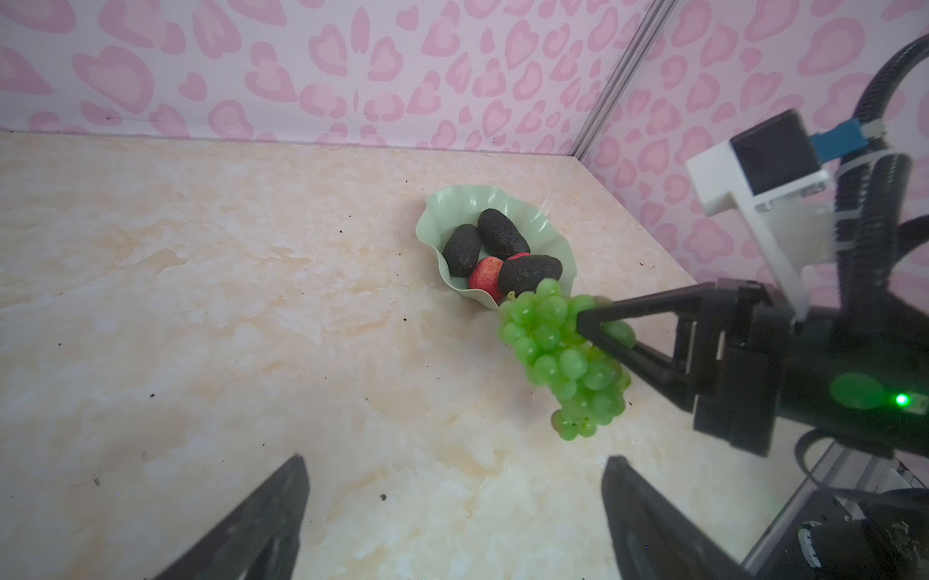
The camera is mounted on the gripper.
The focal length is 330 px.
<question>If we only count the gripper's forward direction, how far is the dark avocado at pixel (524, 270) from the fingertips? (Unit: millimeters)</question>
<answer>283 mm</answer>
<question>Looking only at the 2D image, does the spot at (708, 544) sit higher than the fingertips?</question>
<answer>no</answer>
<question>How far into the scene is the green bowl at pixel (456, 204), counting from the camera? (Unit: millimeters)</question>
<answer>481 mm</answer>
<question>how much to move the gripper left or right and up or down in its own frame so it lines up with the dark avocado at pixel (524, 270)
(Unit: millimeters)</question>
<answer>85 mm to the right and 64 mm down</answer>
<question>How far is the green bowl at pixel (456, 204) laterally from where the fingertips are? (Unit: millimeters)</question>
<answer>9 mm to the right</answer>
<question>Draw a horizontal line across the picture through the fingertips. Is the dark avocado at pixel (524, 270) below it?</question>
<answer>no</answer>
